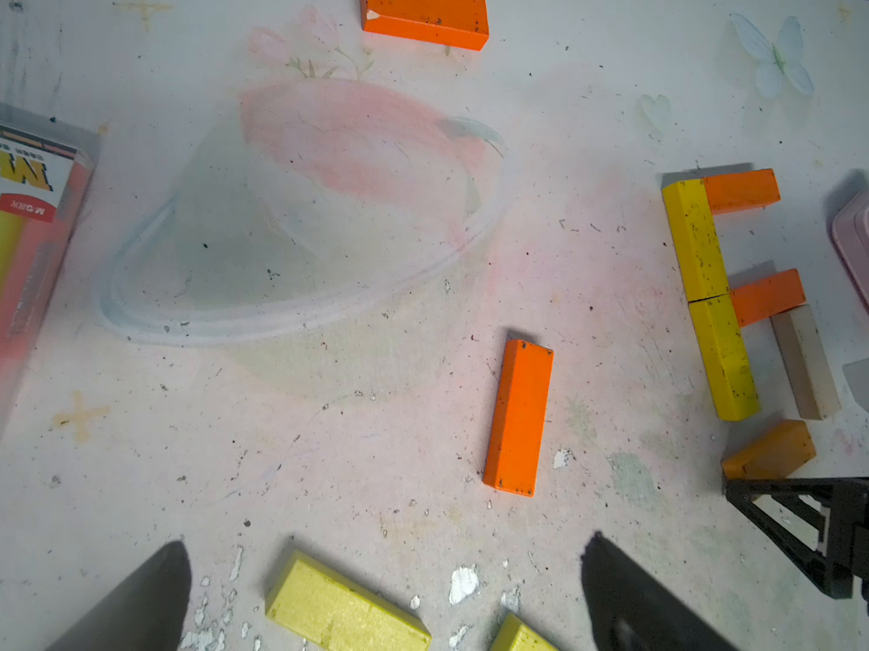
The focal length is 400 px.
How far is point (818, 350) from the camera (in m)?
0.332
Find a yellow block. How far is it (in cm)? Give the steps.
Position in the image: (685, 196)
Edges: (674, 244), (716, 234)
Span in pixels = √((716 − 674)² + (244 − 234)²) = 43 px
Actual span ≈ 3.3 cm
Depth = focal length × actual span / span in pixels = 400 × 3.3 / 43 = 30.7 cm
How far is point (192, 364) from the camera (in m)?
0.217
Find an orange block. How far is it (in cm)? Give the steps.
Position in the image: (415, 10)
Edges: (360, 0), (487, 26)
Span in pixels = √((487 − 360)² + (26 − 0)²) = 130 px
Actual span ≈ 8.9 cm
Depth = focal length × actual span / span in pixels = 400 × 8.9 / 130 = 27.4 cm
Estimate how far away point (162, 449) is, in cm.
20.8
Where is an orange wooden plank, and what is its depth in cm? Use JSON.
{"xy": [772, 296], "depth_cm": 32.8}
